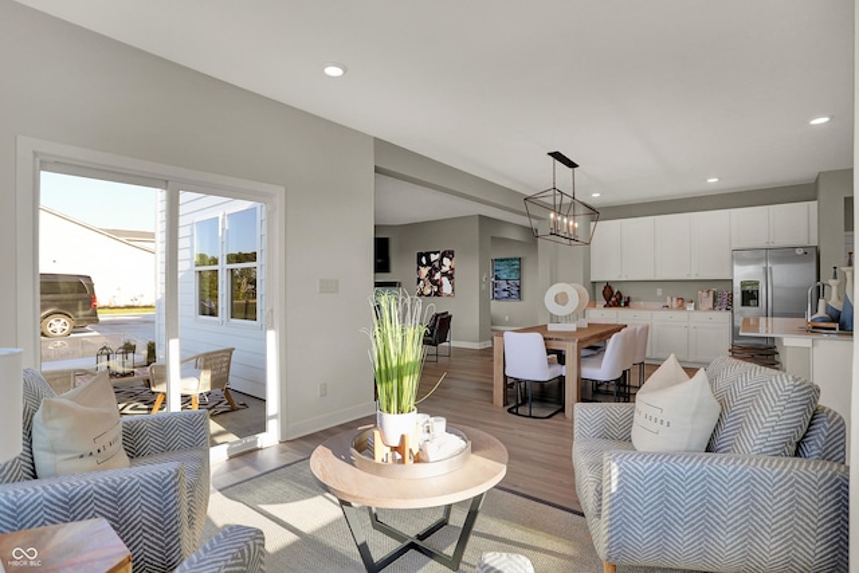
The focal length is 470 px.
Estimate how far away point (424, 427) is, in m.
1.950
